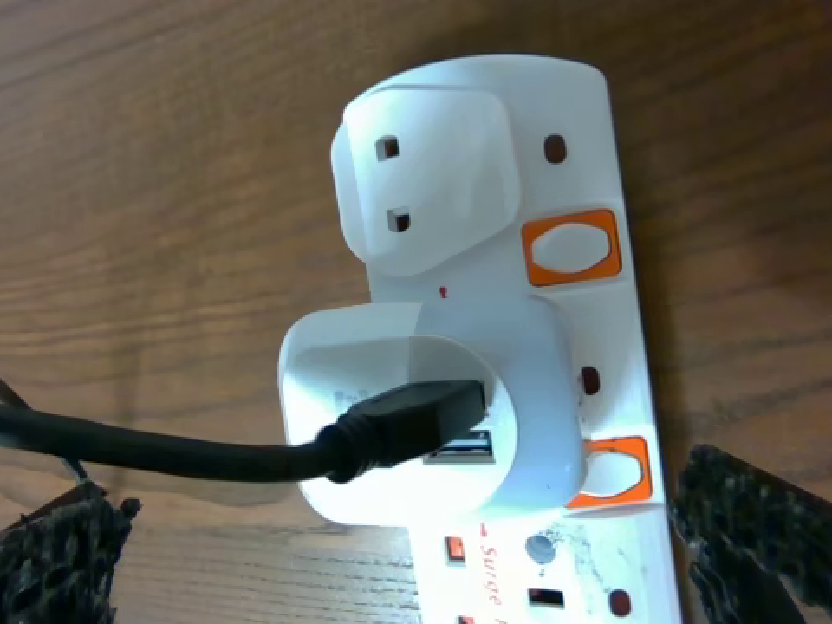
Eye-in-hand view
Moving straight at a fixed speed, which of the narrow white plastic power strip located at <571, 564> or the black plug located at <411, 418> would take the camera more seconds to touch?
the narrow white plastic power strip
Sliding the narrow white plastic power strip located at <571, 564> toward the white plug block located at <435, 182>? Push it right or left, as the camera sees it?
left
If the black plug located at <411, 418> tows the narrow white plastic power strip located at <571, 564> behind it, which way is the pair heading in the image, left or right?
left
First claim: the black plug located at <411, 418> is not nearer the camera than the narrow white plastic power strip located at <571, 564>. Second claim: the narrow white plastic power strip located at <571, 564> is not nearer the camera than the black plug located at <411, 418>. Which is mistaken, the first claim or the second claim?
the first claim
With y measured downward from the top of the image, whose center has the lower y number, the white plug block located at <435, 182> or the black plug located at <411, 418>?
the white plug block
